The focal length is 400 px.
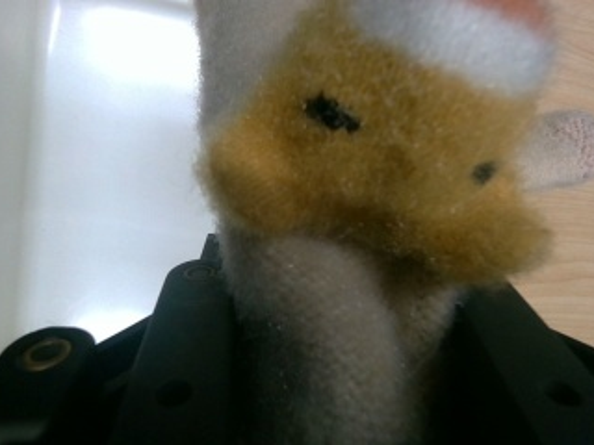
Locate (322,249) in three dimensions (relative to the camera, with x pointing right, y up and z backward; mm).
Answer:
(4, -4, -67)

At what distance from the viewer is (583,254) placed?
1.126ft

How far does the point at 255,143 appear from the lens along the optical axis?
0.06m

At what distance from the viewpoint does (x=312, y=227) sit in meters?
0.07

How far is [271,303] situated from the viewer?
0.07 m

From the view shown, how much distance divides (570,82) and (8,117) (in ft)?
1.32

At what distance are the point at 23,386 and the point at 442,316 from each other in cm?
6.6

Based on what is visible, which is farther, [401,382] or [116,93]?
[116,93]

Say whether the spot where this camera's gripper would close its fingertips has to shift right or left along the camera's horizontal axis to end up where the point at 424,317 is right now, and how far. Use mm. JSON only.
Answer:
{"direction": "right", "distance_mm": 20}

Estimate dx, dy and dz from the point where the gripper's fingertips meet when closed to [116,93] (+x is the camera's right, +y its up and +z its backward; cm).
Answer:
(-10.7, 7.1, -12.4)

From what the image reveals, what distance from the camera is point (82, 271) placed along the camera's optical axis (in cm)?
23.0

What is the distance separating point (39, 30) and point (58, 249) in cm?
12.3

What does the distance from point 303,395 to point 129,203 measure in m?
0.20

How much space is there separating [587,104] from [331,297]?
0.38 metres

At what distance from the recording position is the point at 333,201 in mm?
65

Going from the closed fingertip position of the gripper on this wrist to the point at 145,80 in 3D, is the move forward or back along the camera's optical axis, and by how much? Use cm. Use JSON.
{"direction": "forward", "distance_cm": 12.9}

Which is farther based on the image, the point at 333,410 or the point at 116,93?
the point at 116,93

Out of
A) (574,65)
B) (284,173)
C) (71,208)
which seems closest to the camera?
(284,173)

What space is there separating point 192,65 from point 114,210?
0.10m

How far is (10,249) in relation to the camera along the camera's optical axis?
0.22 m

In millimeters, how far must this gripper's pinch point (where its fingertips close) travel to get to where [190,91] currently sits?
170

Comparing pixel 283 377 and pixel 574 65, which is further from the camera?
pixel 574 65

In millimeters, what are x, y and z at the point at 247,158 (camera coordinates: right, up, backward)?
(-8, 10, -64)

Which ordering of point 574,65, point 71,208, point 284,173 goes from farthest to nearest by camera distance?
point 574,65 > point 71,208 > point 284,173

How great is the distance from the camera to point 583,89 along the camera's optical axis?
0.34m

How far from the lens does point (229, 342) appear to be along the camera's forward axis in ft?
0.21

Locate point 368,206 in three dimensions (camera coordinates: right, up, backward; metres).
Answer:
(0.011, 0.003, -0.065)
